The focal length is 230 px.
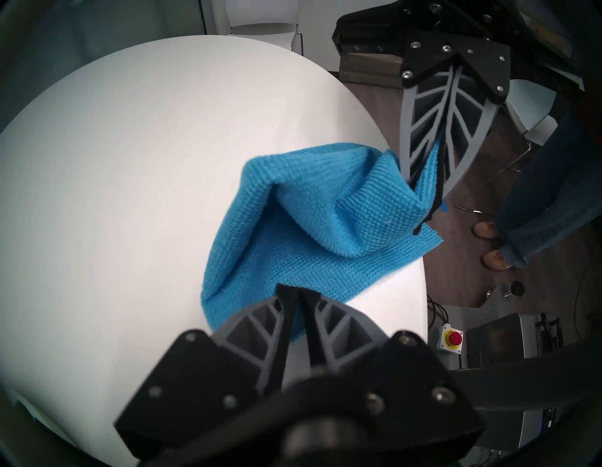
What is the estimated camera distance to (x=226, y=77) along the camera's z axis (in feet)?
0.87

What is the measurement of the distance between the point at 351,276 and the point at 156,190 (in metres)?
0.15

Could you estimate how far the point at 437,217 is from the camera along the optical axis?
1062mm

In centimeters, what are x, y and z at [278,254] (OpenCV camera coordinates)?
(-1.2, 1.3, 13.1)

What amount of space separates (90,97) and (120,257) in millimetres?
334

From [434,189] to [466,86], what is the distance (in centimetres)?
5.5

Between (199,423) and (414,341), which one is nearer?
(199,423)

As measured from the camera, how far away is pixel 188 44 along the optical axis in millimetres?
360

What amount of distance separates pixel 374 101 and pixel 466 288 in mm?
1431

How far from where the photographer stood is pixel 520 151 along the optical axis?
141.2 centimetres

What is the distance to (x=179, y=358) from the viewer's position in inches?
2.43

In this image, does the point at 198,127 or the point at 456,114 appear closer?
the point at 456,114

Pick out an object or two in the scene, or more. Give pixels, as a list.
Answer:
- cloth (309, 222)

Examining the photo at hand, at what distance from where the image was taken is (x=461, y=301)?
2.749ft

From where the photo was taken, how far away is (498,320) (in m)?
0.54

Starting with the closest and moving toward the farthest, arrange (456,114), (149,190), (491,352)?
(456,114) < (149,190) < (491,352)

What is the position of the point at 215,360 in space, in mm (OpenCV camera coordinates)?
(-24, 37, 63)

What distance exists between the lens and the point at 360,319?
84 mm
